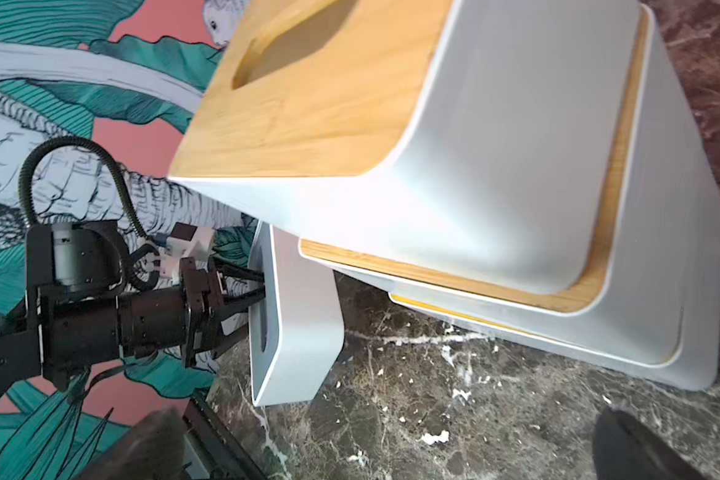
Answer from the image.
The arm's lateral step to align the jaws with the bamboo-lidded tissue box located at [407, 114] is 0.5 cm to the right.
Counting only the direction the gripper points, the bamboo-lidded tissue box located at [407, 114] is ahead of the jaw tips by 2.6 cm.
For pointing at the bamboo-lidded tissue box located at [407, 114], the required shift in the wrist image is up.
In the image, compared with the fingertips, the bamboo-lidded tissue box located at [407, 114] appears higher.
